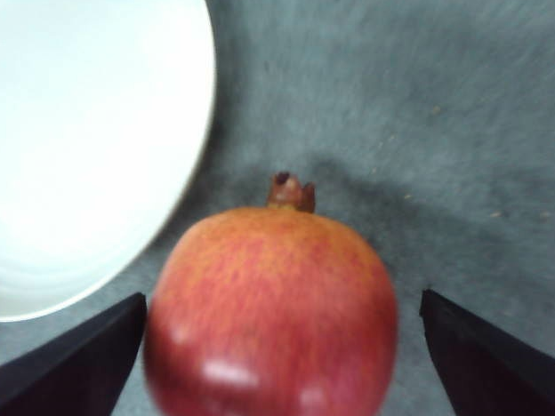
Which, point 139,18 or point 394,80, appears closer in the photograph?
point 394,80

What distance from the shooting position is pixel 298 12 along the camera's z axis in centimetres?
17.9

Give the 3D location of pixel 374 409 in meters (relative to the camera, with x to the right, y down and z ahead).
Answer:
(0.025, 0.052, 0.103)

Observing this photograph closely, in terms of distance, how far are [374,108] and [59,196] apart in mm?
156

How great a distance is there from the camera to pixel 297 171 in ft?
0.56

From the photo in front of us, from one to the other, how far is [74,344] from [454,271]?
0.418 ft

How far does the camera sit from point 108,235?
18.9 centimetres

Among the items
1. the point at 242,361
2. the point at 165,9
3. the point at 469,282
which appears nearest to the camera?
the point at 242,361

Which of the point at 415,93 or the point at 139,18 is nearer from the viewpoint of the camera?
the point at 415,93

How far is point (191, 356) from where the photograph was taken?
94 mm

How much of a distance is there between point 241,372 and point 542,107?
0.14m

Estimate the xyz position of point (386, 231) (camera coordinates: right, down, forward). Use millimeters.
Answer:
(43, 9, 159)

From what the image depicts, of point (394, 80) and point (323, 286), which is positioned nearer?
point (323, 286)

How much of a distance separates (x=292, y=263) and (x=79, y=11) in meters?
0.19

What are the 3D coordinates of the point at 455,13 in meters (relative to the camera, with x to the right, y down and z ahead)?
(0.071, -0.078, 0.160)

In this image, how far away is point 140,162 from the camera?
0.618 feet

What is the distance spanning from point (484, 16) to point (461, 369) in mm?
134

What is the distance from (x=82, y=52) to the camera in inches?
8.15

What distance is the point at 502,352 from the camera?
86mm

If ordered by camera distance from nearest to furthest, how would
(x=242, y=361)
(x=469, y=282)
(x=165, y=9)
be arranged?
(x=242, y=361)
(x=469, y=282)
(x=165, y=9)

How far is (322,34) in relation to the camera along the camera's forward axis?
0.17m

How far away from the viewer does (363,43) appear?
6.67 inches
